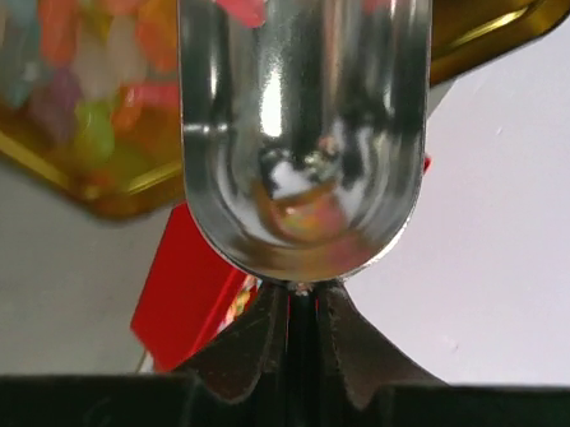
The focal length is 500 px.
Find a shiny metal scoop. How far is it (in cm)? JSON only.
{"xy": [306, 103], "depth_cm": 11.8}
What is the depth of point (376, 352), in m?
0.088
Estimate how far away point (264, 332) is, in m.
0.097
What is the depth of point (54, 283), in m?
0.250
